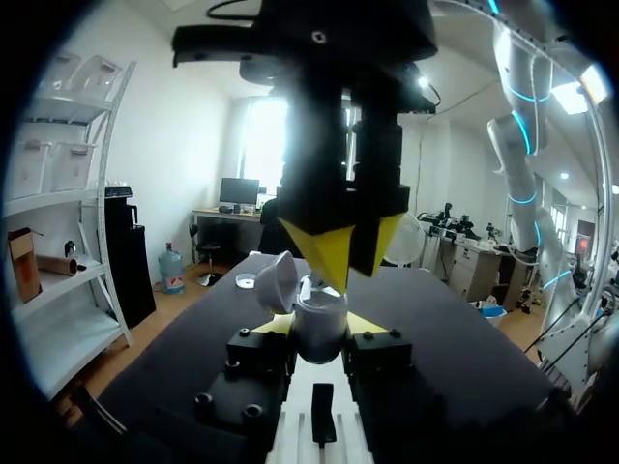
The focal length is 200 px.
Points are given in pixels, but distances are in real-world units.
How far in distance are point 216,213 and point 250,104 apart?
1.87 m

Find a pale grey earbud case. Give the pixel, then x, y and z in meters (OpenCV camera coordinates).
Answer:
(319, 336), at (0.000, 0.047, 0.087)

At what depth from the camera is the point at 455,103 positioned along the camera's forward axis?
1.87 meters

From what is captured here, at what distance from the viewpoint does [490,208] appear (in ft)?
7.87

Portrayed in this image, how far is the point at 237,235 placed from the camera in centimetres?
272.9

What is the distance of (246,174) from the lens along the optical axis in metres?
2.85

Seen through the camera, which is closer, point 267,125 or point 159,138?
point 159,138

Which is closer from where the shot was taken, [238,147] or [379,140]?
[379,140]

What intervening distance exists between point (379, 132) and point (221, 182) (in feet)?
10.57

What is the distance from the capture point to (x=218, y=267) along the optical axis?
2.31m

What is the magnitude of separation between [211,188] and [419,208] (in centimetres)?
306.4

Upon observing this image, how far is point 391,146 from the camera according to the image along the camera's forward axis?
0.318 feet

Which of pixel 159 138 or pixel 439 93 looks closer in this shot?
pixel 159 138

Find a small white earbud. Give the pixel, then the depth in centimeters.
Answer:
(308,288), 9.7 centimeters

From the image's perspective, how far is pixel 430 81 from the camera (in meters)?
1.61

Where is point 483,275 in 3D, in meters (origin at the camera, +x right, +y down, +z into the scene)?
(1.461, 0.343, 1.352)

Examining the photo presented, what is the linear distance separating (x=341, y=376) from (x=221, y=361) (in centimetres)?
16.4

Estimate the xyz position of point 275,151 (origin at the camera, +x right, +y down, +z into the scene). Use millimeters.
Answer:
(-638, -1250, 2757)

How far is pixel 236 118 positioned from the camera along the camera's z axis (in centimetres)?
263.3
